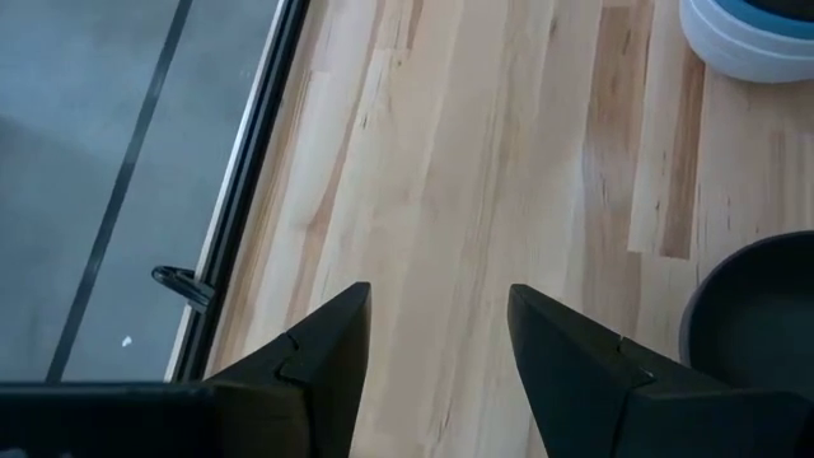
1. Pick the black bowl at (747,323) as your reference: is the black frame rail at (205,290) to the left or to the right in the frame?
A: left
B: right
A
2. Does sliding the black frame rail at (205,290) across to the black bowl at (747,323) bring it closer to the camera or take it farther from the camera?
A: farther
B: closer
B
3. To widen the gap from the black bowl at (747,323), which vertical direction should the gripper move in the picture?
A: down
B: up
B
